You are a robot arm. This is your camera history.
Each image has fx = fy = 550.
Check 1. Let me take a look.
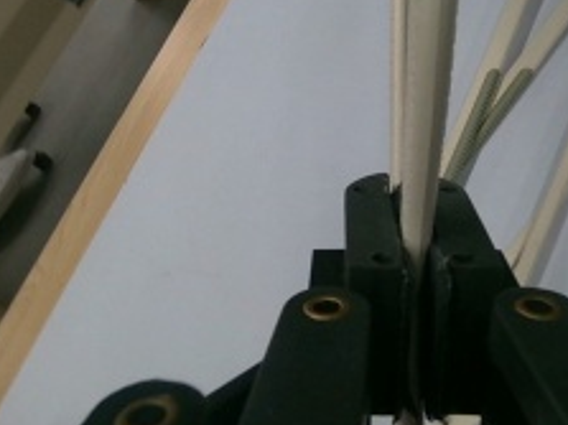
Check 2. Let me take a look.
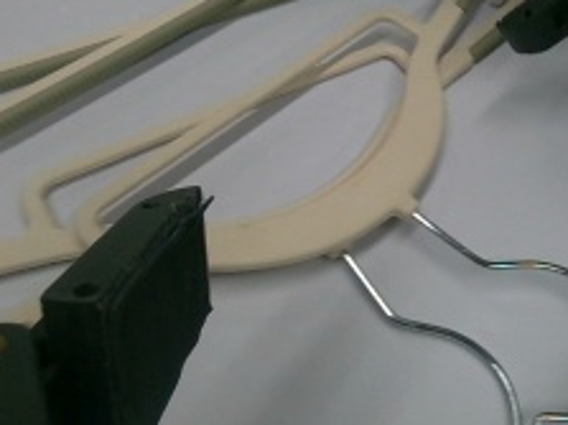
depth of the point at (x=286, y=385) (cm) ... 15.2
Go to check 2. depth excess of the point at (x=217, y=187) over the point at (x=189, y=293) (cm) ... 9.5
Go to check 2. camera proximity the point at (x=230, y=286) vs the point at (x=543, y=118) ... point at (x=230, y=286)
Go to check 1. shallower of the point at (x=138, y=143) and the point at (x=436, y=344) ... point at (x=436, y=344)
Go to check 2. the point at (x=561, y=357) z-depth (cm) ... 15.5
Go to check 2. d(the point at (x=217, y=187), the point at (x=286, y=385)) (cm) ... 7.0
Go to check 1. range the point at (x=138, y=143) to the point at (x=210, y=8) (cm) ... 14.3
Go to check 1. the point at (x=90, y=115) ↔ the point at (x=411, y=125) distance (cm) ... 186.9
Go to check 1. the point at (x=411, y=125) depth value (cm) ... 7.9
